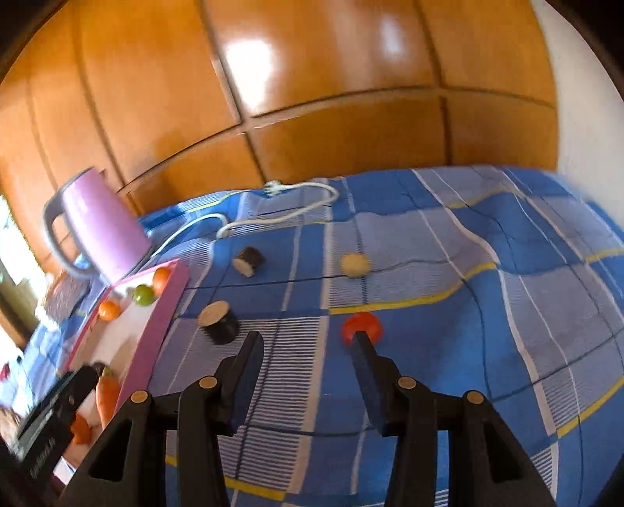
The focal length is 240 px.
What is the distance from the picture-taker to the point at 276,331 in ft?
0.685

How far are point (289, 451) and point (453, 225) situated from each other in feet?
0.948

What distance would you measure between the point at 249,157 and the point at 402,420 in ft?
1.609

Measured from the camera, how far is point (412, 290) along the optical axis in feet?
0.660

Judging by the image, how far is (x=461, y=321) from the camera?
0.155 m

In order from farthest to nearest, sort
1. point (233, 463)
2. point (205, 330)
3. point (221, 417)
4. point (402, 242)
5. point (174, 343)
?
point (402, 242) → point (174, 343) → point (205, 330) → point (233, 463) → point (221, 417)

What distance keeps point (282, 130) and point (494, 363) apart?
0.470 m

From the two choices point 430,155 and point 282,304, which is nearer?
point 282,304

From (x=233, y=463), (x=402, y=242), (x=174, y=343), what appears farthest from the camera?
(x=402, y=242)

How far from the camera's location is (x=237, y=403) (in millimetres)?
70

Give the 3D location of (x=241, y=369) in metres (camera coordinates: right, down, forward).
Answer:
(-0.025, 0.037, 0.083)

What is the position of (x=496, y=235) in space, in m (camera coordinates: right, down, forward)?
(0.196, -0.038, 0.189)

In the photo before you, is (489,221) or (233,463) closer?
(233,463)

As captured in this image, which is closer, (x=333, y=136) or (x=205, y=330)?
(x=205, y=330)

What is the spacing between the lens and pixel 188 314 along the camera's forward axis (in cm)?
25.4

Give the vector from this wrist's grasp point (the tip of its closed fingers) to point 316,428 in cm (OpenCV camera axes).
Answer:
(0.5, 6.5, 0.2)

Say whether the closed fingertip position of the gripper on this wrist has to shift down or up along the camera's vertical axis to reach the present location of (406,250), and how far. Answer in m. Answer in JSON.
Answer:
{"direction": "up", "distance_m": 0.059}

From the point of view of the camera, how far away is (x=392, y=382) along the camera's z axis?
7.6 cm

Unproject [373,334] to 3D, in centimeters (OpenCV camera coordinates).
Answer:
(4.8, 4.5, 16.3)

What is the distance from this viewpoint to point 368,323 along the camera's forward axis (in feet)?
0.545

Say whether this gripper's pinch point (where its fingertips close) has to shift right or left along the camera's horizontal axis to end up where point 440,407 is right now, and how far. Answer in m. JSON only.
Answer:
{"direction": "right", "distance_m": 0.045}

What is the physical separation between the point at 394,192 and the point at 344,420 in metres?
0.324

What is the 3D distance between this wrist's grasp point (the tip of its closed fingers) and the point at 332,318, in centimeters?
7.9

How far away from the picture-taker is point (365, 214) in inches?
12.33

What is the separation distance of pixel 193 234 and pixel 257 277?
218mm

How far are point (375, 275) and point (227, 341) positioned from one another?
0.509 ft

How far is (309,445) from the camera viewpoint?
0.401 ft
